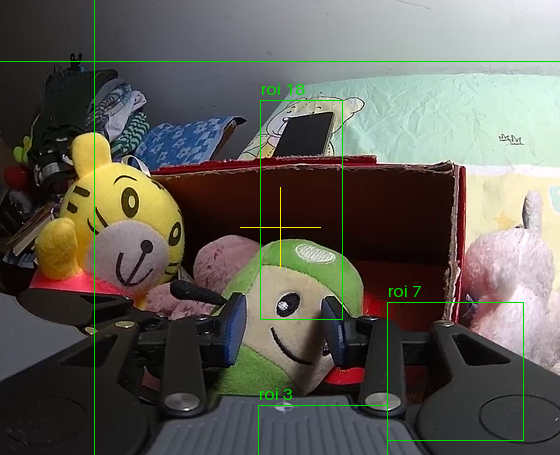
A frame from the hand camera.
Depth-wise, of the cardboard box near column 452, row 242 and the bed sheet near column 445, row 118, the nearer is the cardboard box.
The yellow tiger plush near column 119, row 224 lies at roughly 219mm from the camera.
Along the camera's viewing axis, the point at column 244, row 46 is 605mm out.
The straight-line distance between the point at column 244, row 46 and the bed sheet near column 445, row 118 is 411mm.
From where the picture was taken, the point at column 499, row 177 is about 312mm away.
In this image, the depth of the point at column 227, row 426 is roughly 50mm.
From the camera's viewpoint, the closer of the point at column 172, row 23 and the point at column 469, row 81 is the point at column 469, row 81.
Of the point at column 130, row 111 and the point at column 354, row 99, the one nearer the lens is the point at column 354, row 99.
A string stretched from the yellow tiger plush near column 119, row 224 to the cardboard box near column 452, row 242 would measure 204mm.
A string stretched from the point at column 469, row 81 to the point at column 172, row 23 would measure 588mm.
